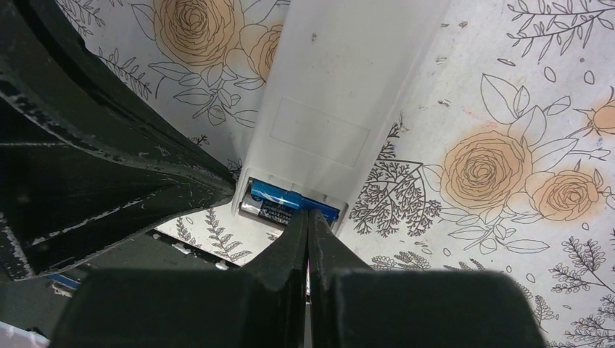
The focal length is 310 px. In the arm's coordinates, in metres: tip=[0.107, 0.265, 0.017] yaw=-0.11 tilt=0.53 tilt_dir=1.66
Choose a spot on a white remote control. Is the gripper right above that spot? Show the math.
White remote control: at (341, 94)
Going straight down, the gripper lands at: (311, 204)
Error right in the image ≈ 0.014 m
Error up in the image ≈ 0.058 m
Image right, in the arm's axes = (cos(yaw), sin(yaw)) = (cos(-0.11), sin(-0.11)) = (0.994, -0.110)
Image up, in the arm's axes = (-sin(yaw), cos(yaw)) = (0.110, 0.994)
Move = error right * image right + error up * image up = 0.014 * (0.994, -0.110) + 0.058 * (0.110, 0.994) = (0.020, 0.056) m
Goal = tip + move = (0.107, 0.265) + (0.020, 0.056) = (0.127, 0.321) m
Length of the move = sqrt(0.020^2 + 0.056^2) = 0.059 m
Lined up (within 0.02 m)? 0.059 >= 0.02, so no
